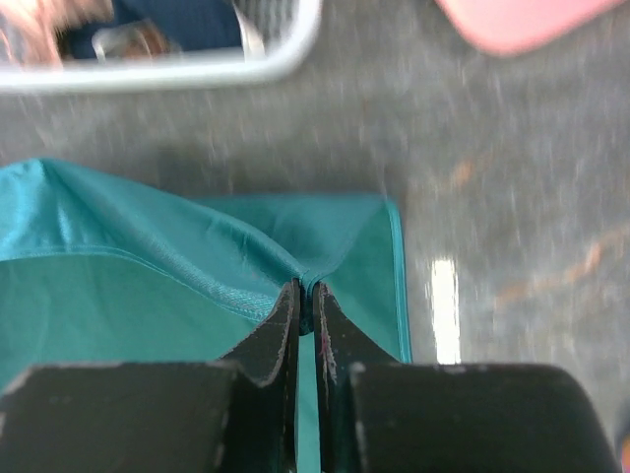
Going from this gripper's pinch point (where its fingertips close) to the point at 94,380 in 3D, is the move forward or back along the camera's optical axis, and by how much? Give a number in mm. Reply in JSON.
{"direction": "back", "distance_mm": 115}

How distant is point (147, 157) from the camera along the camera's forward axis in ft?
1.202

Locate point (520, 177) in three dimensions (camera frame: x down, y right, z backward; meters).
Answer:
(-0.046, 0.159, -0.293)

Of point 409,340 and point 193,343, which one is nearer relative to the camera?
point 409,340

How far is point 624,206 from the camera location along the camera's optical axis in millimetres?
278

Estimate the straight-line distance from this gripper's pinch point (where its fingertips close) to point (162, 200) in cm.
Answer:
12.0

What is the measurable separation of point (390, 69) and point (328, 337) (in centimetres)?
27.7

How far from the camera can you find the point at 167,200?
222mm

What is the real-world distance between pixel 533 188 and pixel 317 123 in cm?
17.8

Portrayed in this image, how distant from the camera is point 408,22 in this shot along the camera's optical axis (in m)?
0.305

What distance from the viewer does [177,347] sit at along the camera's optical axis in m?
0.360

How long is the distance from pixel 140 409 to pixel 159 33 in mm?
341

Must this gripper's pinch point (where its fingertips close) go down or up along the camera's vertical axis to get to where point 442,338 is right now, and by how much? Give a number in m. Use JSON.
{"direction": "down", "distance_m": 0.061}

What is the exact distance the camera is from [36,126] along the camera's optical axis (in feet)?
1.294

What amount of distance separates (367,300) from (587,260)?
0.168m

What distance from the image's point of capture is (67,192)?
247mm

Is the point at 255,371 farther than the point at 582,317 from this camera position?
No

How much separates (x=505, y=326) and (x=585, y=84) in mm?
190

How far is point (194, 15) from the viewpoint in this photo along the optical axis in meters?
0.286

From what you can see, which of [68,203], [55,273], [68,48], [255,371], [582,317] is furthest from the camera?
[55,273]

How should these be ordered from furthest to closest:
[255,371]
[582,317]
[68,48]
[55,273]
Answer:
1. [55,273]
2. [68,48]
3. [582,317]
4. [255,371]

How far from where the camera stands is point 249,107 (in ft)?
1.114

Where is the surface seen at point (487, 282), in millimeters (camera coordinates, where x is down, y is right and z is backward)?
(35, 138, -302)

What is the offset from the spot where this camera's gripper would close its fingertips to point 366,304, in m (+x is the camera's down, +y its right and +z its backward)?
(0.036, 0.047, -0.174)

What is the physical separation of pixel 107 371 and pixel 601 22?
0.370 metres

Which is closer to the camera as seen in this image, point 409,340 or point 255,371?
point 255,371

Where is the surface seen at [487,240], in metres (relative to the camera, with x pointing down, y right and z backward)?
(0.003, 0.137, -0.301)
